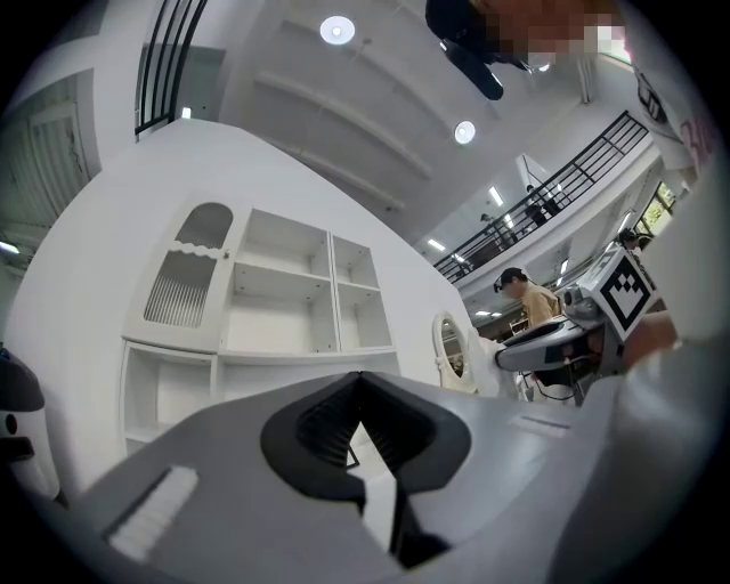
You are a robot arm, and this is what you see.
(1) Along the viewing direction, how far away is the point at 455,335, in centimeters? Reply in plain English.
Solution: Seen from the camera, the point at 455,335 lies at a depth of 169 cm.
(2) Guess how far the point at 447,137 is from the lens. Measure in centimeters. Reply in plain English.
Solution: From the lens, the point at 447,137 is about 345 cm away.
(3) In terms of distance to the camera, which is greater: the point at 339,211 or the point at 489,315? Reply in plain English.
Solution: From the camera's viewpoint, the farther of the point at 339,211 and the point at 489,315 is the point at 489,315.
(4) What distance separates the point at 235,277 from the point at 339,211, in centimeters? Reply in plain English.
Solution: The point at 235,277 and the point at 339,211 sit about 119 cm from each other.
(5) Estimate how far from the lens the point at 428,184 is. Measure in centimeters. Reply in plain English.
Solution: The point at 428,184 sits 464 cm from the camera.
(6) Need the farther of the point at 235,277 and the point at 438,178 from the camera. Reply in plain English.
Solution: Seen from the camera, of the point at 235,277 and the point at 438,178 the further one is the point at 438,178.
